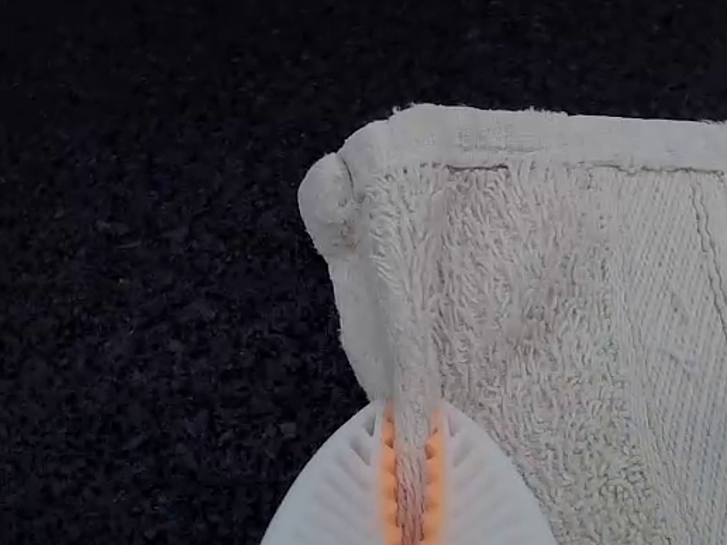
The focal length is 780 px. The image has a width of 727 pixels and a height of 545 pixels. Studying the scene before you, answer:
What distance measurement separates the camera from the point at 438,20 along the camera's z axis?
0.481 ft

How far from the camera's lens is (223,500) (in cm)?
11.0

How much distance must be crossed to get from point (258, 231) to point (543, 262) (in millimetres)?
48

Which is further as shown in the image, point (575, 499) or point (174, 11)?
point (174, 11)

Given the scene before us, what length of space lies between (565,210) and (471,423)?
43mm

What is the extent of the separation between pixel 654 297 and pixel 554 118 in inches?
1.48

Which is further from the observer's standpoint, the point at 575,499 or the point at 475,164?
the point at 475,164

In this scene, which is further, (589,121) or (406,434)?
(589,121)

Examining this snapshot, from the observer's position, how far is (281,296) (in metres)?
0.123

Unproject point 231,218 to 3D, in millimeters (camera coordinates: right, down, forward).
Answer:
(-22, -9, 129)

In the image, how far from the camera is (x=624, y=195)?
0.138 meters

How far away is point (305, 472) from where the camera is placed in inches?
4.40

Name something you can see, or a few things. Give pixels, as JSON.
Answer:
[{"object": "woven band", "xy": [703, 361]}]

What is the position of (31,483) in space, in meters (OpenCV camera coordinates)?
(-0.055, 0.034, 0.110)

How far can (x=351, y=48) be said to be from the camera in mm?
144

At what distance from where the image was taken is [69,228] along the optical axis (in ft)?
0.424

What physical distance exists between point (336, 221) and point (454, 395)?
3.4 centimetres

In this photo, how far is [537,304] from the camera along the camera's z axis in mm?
129
